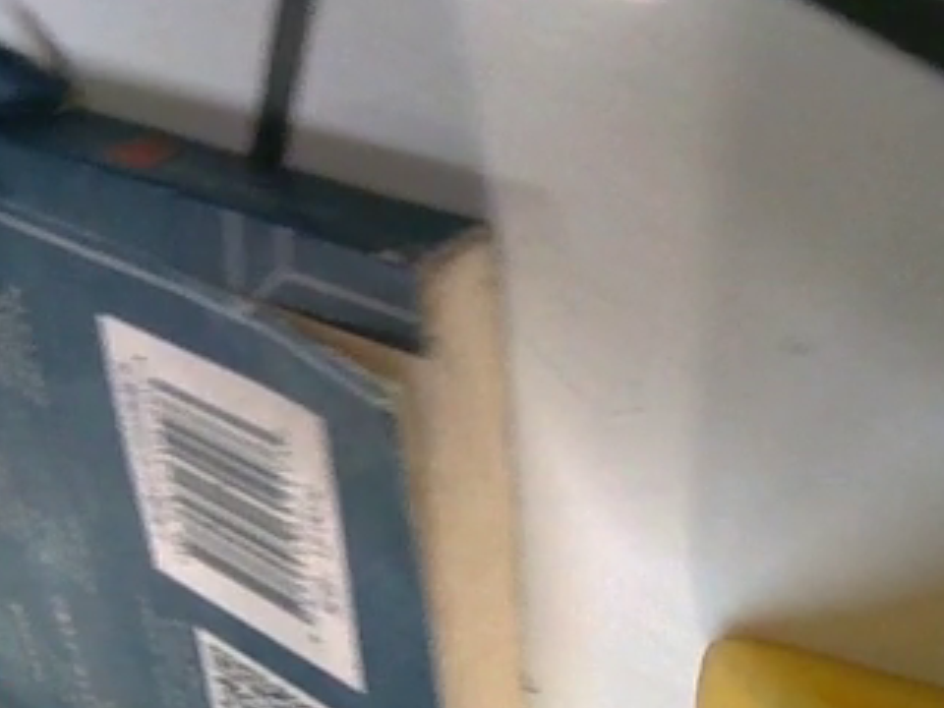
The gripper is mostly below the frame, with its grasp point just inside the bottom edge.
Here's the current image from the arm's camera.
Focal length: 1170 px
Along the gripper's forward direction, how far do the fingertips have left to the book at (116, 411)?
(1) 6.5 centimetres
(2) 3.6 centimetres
(2) 3.6 centimetres
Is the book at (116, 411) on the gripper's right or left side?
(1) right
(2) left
(2) left
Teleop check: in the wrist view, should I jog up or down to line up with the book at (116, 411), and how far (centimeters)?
0.5 centimetres up
